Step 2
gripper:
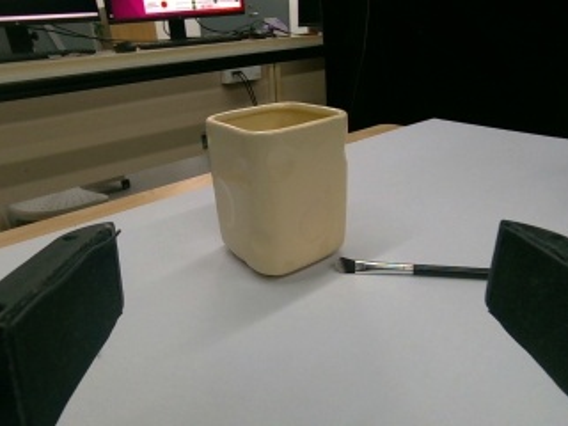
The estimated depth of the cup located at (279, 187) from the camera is 24.5 centimetres.
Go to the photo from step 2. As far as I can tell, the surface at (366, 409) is 18.5 centimetres from the camera.
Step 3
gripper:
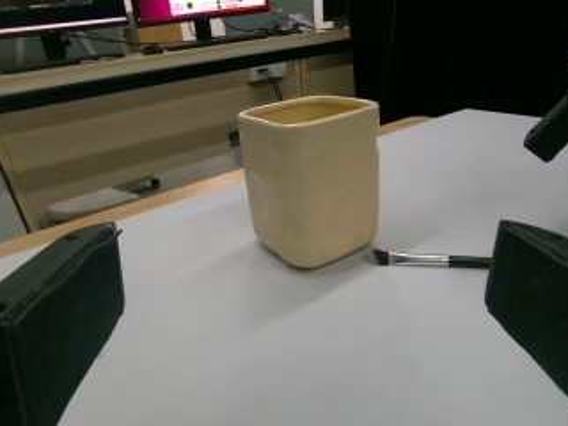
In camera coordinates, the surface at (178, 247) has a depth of 33.5 centimetres.
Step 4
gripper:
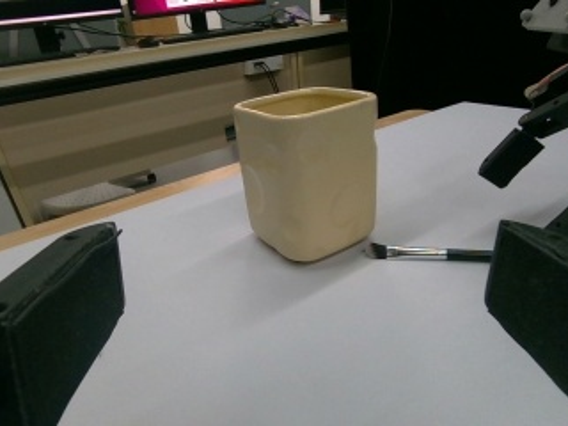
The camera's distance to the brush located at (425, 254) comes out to 28.1 centimetres.
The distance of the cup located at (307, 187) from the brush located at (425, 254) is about 10.2 centimetres.
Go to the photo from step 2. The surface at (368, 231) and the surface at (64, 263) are 29.4 centimetres apart.
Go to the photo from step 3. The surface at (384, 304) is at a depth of 24.7 centimetres.
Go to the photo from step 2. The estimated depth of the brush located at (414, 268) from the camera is 27.9 centimetres.
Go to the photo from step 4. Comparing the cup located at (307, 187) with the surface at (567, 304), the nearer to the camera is the surface at (567, 304).
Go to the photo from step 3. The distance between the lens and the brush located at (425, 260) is 28.3 centimetres.
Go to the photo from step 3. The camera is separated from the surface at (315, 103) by 31.3 centimetres.
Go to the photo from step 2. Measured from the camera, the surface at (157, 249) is 32.9 centimetres away.
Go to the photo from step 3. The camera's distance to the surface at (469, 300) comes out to 24.3 centimetres.
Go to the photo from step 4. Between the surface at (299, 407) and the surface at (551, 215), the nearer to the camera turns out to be the surface at (299, 407).
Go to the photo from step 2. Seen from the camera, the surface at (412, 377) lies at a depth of 20.0 centimetres.
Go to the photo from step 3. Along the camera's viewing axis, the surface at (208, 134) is 154.0 centimetres out.
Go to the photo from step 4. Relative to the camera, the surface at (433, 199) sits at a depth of 36.0 centimetres.
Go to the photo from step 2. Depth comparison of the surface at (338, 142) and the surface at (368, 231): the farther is the surface at (368, 231).
